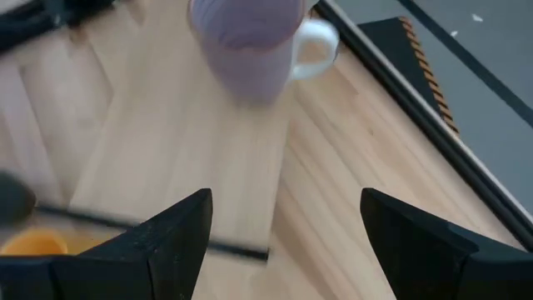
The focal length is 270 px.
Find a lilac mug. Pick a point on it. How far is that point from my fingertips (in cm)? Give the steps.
Where the fingertips would meet: pixel (290, 197), depth: about 10.9 cm
Lilac mug: pixel (252, 32), depth: about 24.8 cm
Forward = object depth - fingertip depth = 24.8 - 10.9 = 13.9 cm
Right of the fingertips: about -2.1 cm
Down from the fingertips: about -12.8 cm
Total distance = sqrt(forward^2 + right^2 + down^2) = sqrt(13.9^2 + (-2.1)^2 + (-12.8)^2) = 19.0 cm
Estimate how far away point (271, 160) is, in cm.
26.6
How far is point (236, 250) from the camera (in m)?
0.212
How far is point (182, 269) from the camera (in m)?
0.076
